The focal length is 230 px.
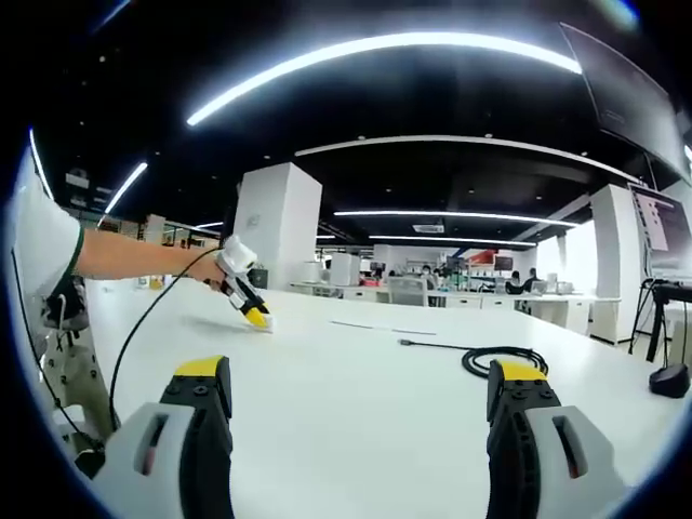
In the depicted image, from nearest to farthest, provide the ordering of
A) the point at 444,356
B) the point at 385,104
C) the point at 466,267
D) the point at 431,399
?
1. the point at 431,399
2. the point at 444,356
3. the point at 385,104
4. the point at 466,267

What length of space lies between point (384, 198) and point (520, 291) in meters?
3.31

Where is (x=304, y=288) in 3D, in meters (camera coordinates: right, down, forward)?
(-0.774, 0.341, 3.211)

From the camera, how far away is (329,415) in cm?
18.7

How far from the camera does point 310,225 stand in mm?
3888

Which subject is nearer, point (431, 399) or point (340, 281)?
point (431, 399)

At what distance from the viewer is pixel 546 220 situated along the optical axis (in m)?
4.20

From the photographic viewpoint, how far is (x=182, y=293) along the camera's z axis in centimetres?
80.3

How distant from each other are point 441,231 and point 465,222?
68.4 cm

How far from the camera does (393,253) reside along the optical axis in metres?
5.73

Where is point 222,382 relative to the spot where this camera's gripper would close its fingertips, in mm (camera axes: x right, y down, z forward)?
(-76, 1, -43)

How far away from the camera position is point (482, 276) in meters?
5.62

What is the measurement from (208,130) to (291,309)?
10.832ft

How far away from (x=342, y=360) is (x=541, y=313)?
322.8 centimetres

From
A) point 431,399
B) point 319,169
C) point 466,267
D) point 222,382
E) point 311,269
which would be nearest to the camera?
point 222,382

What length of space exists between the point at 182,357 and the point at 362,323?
0.50 meters

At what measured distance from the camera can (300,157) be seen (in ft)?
11.18

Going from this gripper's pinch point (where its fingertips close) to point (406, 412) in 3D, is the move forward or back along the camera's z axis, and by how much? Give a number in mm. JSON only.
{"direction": "forward", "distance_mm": 70}

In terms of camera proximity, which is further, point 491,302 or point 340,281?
point 340,281

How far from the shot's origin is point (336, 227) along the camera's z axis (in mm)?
5722

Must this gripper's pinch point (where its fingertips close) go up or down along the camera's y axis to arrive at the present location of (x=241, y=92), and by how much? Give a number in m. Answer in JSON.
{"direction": "up", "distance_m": 1.808}

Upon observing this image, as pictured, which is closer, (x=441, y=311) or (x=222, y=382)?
(x=222, y=382)

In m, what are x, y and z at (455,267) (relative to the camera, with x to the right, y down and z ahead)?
(2.537, 0.084, 5.598)

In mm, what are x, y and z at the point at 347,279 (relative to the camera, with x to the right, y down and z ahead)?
(-132, 186, 2806)

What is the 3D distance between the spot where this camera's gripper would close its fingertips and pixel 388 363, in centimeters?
24.3

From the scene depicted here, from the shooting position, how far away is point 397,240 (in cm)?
573.3

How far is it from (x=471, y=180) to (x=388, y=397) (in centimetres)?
421.6
